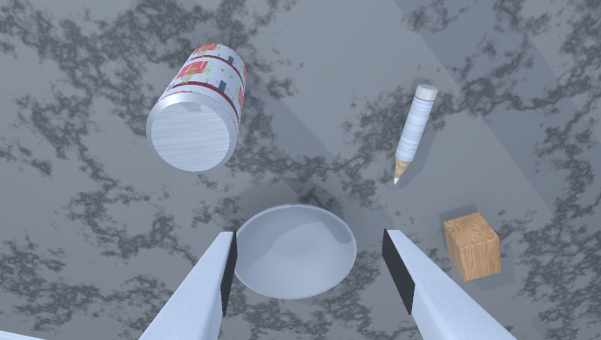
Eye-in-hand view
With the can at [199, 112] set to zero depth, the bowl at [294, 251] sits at 23.4 cm.
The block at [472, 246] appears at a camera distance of 39.8 cm.
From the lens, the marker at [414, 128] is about 35.1 cm away.
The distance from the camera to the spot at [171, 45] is 31.1 cm.
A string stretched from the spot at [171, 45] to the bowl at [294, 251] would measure 26.1 cm.
